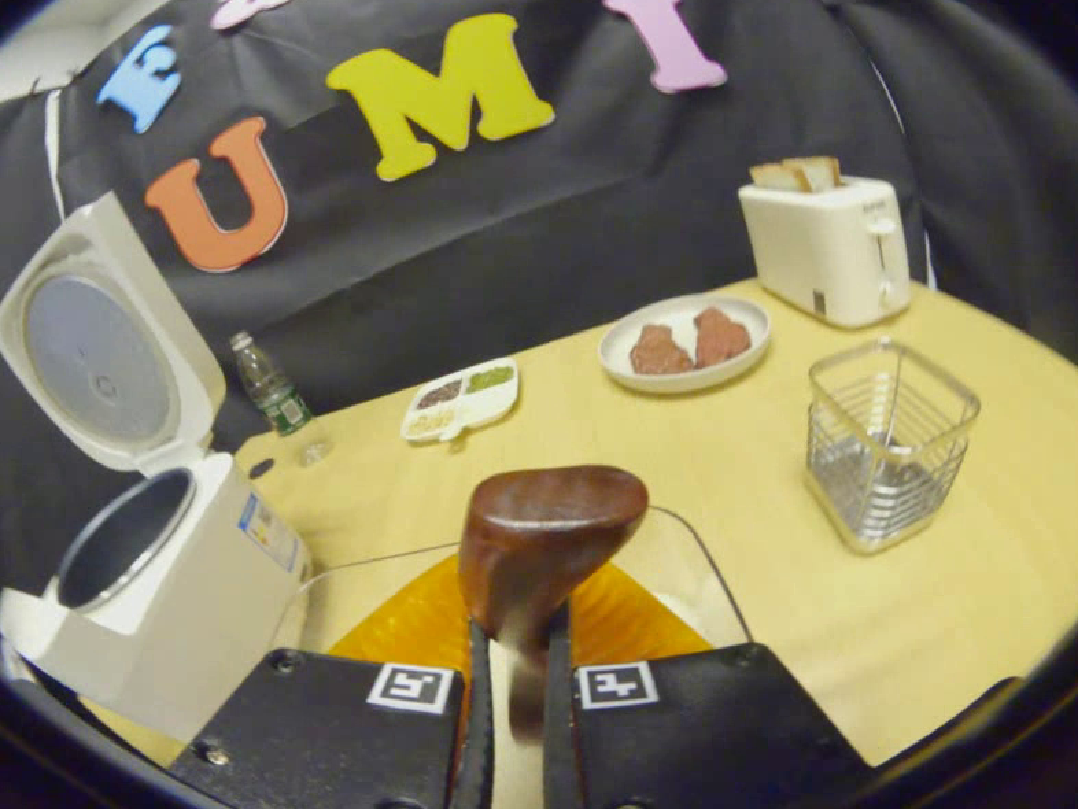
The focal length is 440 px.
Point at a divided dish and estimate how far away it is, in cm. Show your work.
Position in the image: (460, 399)
Edge pixels: (401, 426), (519, 381)
Apparent size = sqrt((519 - 401)^2 + (426 - 381)^2) = 126 px
Real size ≈ 17.0 cm
Distance from the camera = focal length * real size / apparent size = 440 * 17.0 / 126 = 59.4 cm
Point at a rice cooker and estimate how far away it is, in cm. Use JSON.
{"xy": [176, 584], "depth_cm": 17.7}
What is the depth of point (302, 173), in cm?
67.8
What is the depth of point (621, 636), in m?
0.084
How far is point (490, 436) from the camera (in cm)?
49.0
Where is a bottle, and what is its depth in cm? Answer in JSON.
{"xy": [269, 385], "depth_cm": 53.5}
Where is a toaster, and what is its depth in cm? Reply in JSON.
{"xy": [827, 243], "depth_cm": 34.8}
